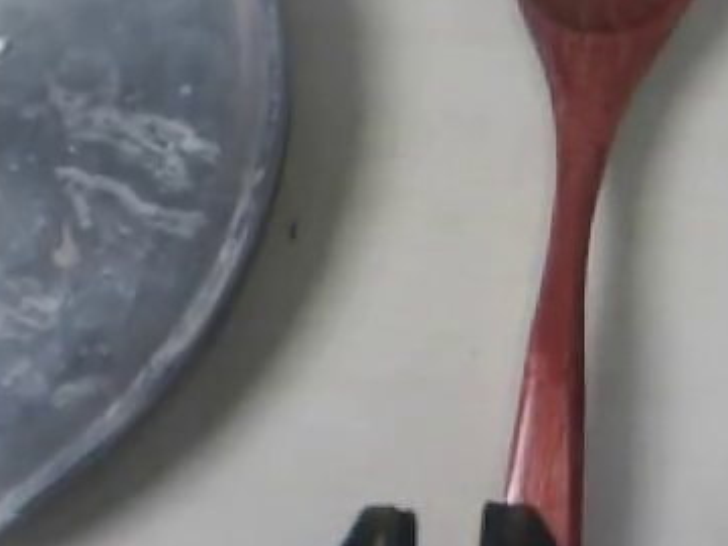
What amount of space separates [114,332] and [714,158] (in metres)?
0.121

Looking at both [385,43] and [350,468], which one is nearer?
[350,468]

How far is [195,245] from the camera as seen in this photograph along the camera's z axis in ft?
0.625

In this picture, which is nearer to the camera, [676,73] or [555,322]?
[555,322]

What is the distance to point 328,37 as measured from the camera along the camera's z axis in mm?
212

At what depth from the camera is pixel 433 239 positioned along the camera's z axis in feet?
0.642

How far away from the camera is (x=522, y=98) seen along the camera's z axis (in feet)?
0.665

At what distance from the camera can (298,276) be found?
197mm

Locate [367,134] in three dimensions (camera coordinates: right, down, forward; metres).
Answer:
(0.001, -0.028, 0.204)

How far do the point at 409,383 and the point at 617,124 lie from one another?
6.4cm

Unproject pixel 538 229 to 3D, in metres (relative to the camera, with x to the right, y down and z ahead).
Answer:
(0.034, -0.009, 0.194)

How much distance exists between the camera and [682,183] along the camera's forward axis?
0.635ft

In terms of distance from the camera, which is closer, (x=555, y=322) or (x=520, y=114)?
(x=555, y=322)

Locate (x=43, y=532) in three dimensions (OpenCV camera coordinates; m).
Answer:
(-0.058, 0.047, 0.187)

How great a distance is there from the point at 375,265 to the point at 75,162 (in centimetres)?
6.2

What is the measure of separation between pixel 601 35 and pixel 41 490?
132mm

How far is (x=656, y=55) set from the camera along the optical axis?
194mm

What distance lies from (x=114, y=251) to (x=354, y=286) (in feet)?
0.152

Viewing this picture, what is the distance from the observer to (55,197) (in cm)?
20.3

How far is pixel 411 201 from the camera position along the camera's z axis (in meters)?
0.199

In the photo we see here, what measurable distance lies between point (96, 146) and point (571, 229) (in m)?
0.095
